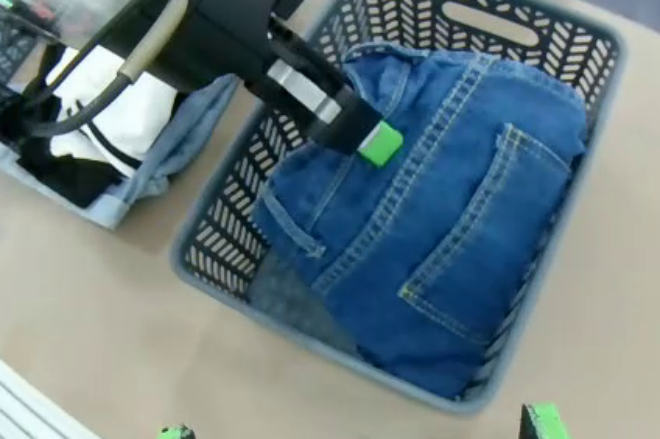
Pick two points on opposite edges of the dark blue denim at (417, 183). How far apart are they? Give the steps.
Real span ≈ 20.8 cm
Endpoints: (346, 330), (481, 55)
Span in the image = √((481 - 346)² + (330 - 55)²) = 306 px
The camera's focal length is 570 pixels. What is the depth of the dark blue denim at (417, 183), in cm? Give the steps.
Distance = focal length × real span / span in the image = 570 × 20.8 / 306 = 38.7 cm
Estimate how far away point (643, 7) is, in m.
1.58
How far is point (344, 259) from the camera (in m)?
0.38
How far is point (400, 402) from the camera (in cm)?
43.7
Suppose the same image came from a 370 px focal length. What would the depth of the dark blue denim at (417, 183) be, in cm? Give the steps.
Distance = focal length × real span / span in the image = 370 × 20.8 / 306 = 25.2 cm
